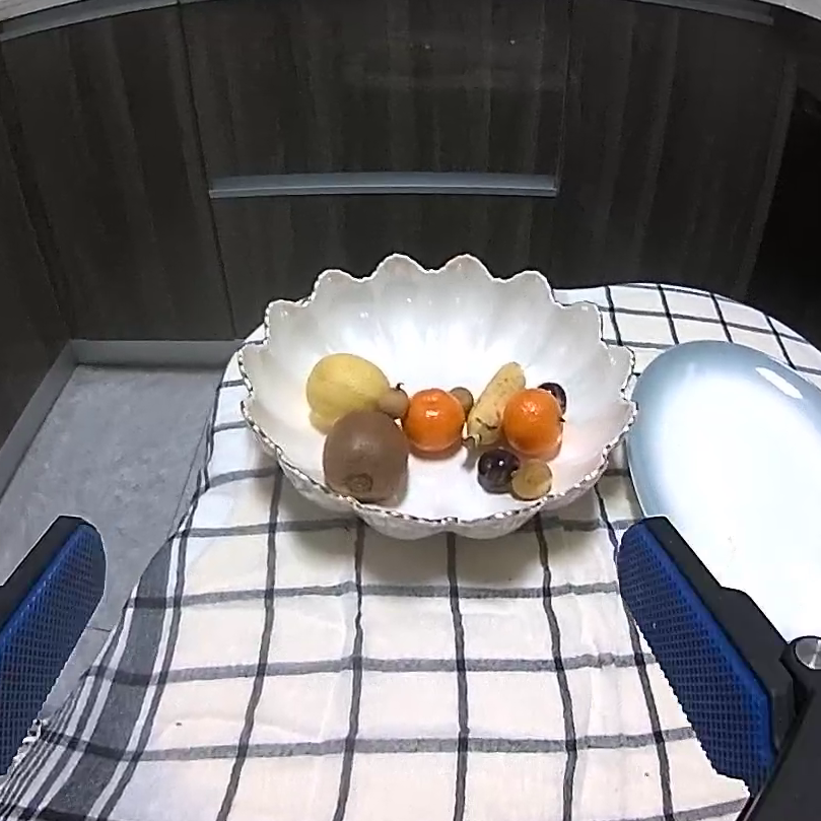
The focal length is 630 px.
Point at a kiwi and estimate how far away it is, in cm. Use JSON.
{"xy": [364, 455], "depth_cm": 39.4}
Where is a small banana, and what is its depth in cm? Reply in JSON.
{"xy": [493, 404], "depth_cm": 45.3}
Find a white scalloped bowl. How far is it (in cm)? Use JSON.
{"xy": [440, 316], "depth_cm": 55.9}
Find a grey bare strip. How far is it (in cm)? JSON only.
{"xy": [106, 458], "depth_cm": 113.5}
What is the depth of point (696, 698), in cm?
7.4
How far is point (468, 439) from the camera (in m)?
0.434
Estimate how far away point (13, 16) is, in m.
0.834
